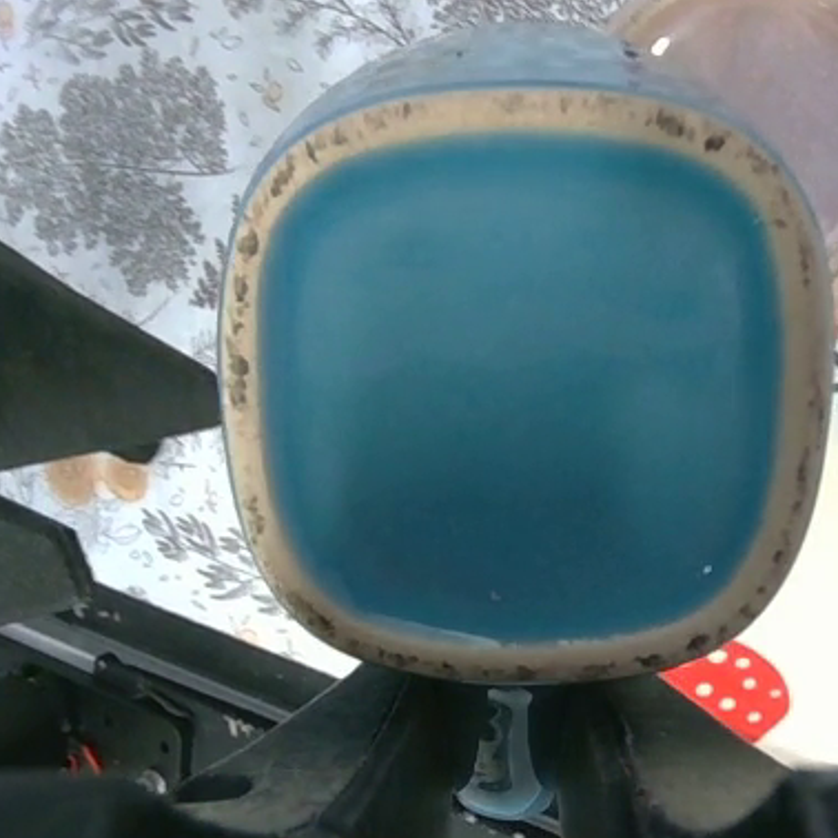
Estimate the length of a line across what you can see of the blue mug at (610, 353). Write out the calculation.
Real span ≈ 4.8 cm
Edges: (220, 353), (830, 353)
Span in the image = 830 - 220 = 610 px
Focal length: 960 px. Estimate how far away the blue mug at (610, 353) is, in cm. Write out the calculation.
Distance = focal length * real span / span in the image = 960 * 4.8 / 610 = 7.6 cm
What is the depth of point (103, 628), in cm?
49.7
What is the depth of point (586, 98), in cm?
6.9
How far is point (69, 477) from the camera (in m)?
0.485
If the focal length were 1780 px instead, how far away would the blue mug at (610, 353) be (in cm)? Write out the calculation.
Distance = focal length * real span / span in the image = 1780 * 4.8 / 610 = 14.0 cm
